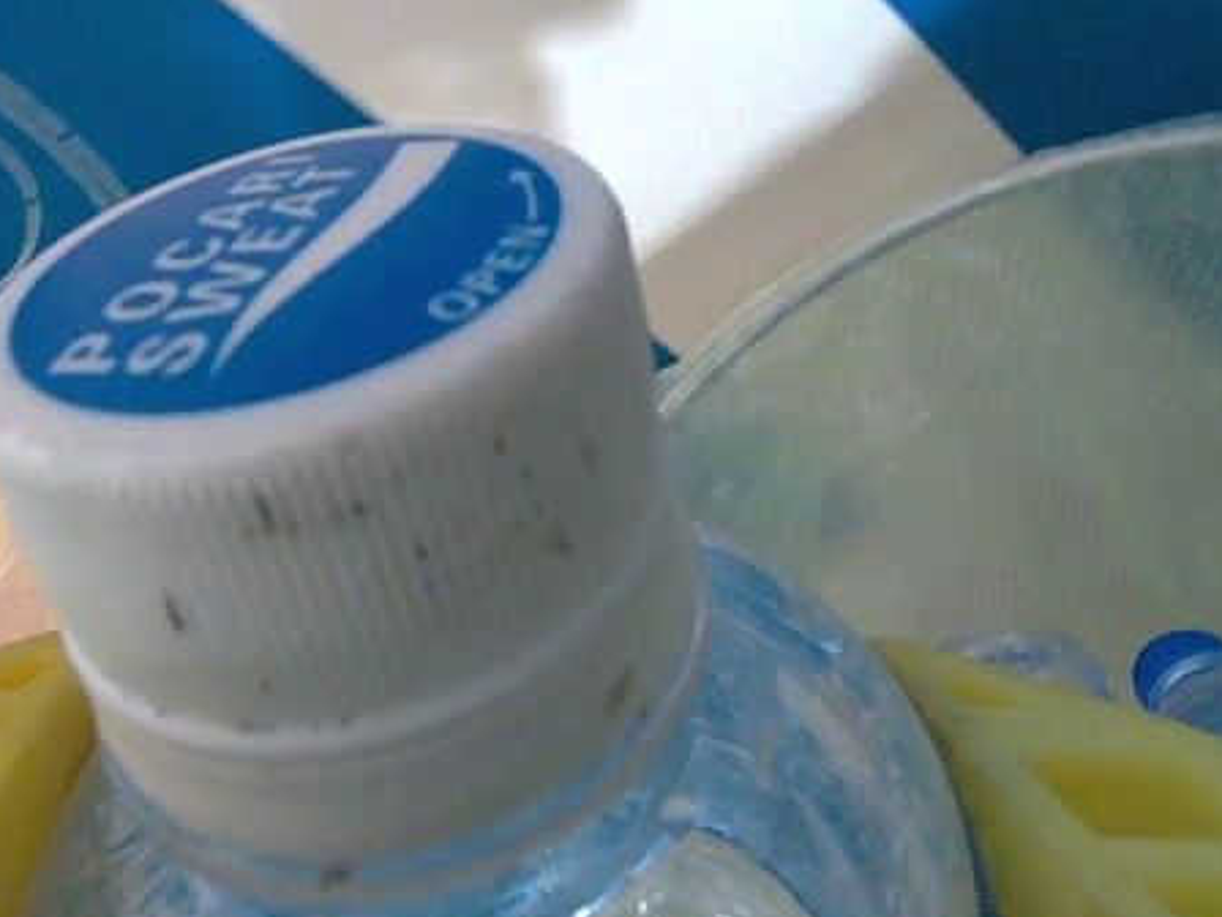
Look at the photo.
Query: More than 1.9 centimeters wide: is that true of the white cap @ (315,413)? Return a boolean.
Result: true
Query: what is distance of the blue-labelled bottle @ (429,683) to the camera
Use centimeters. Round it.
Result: 6 centimeters
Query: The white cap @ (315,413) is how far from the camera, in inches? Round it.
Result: 2 inches
